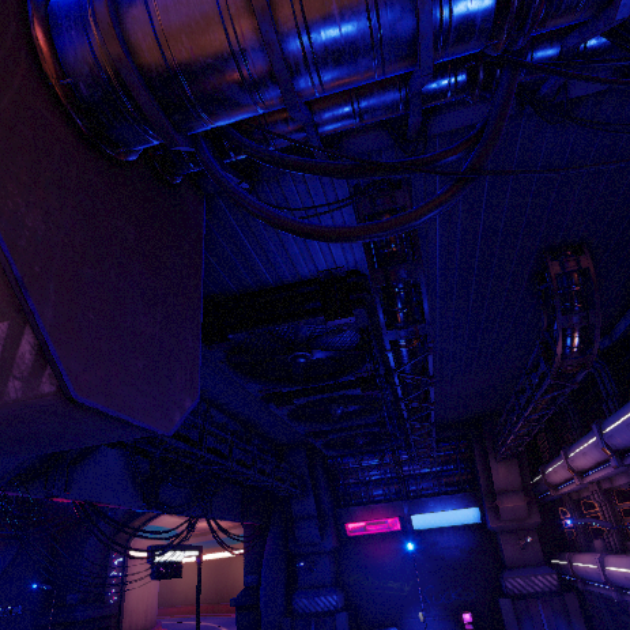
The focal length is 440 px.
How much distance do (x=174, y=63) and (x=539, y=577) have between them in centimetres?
2914

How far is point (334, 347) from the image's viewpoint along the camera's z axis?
1447 centimetres

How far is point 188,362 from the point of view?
6584 millimetres

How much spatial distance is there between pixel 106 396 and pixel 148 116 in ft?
10.3

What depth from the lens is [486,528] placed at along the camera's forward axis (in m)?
27.7

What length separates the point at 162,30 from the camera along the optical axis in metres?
4.75

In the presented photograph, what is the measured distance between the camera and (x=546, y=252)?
38.7 ft

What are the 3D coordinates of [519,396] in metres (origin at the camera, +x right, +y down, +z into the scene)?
(8.26, 3.36, 17.14)

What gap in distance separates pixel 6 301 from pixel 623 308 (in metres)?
17.7

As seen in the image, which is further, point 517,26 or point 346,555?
point 346,555

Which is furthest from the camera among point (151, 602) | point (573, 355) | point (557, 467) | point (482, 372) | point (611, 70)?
point (151, 602)

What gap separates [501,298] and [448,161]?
32.4ft

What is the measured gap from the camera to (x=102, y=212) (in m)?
5.39

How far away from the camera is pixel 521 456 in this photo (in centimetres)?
2560

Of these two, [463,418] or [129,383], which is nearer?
[129,383]

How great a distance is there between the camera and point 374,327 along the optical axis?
12855 millimetres

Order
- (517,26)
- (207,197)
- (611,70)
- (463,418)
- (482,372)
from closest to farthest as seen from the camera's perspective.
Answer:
1. (517,26)
2. (611,70)
3. (207,197)
4. (482,372)
5. (463,418)

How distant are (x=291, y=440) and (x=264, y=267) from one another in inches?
709

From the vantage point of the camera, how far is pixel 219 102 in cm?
527

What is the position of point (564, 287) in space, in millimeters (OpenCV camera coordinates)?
(6730, -689, 11653)

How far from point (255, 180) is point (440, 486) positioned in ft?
89.0

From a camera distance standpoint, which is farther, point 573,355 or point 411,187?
point 573,355

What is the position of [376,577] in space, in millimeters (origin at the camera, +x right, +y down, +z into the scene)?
(4160, 17877, 27986)
